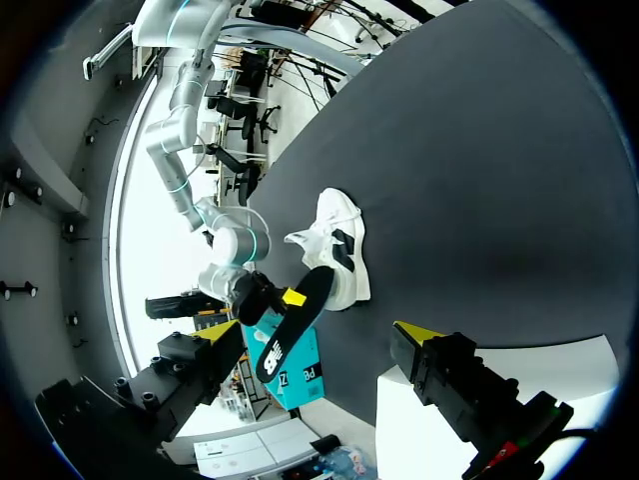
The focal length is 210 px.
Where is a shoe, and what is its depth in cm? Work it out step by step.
Location: (331, 244)
Edges: (309, 267), (363, 234)
Span in the image = sqrt((363 - 309)^2 + (267 - 234)^2) = 63 px
Actual span ≈ 14.3 cm
Depth = focal length * actual span / span in the image = 210 * 14.3 / 63 = 47.7 cm
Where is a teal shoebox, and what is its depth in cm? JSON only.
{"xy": [298, 384], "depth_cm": 58.9}
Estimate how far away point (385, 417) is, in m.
0.237
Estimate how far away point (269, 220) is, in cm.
96.5
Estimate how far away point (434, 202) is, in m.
0.323
